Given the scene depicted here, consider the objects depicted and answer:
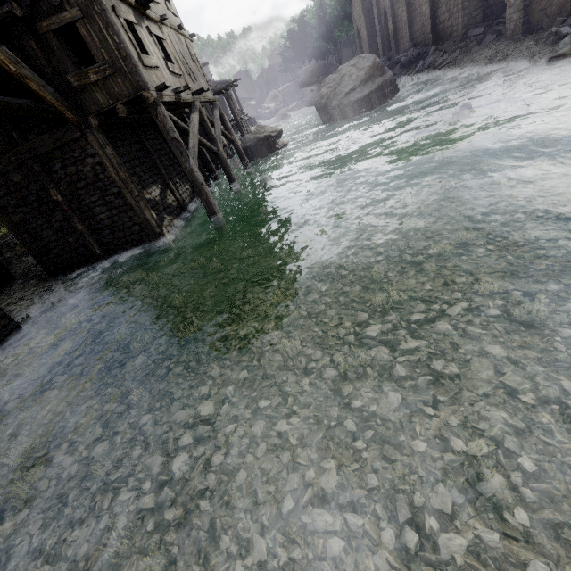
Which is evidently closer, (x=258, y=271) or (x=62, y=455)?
(x=62, y=455)

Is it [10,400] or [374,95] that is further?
[374,95]

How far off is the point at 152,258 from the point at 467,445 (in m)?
10.6

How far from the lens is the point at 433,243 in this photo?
573cm

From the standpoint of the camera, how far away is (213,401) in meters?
4.29

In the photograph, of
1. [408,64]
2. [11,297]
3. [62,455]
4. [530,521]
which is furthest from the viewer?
[408,64]

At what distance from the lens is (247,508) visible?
118 inches

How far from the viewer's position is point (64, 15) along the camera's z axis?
7.70 m

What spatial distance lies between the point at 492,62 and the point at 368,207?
14.5 meters

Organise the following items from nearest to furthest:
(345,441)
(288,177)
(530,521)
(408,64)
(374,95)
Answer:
(530,521)
(345,441)
(288,177)
(374,95)
(408,64)

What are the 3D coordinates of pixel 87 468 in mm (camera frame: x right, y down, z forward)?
(-2758, 2559, 3984)

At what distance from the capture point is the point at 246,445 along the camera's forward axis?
3.55 m

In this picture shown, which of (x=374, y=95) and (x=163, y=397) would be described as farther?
(x=374, y=95)

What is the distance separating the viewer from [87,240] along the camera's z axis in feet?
35.5

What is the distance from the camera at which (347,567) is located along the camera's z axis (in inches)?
93.9

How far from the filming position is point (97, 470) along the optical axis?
3820 mm

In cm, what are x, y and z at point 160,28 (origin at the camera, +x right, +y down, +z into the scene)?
(-500, -1024, 1140)

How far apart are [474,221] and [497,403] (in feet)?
13.6

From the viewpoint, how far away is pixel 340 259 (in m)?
6.40

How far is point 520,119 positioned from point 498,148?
2.22 meters

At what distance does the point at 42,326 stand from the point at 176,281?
4093mm

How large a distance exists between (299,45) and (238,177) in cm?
7307

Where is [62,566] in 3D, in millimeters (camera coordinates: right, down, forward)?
(-2410, 3025, 3078)
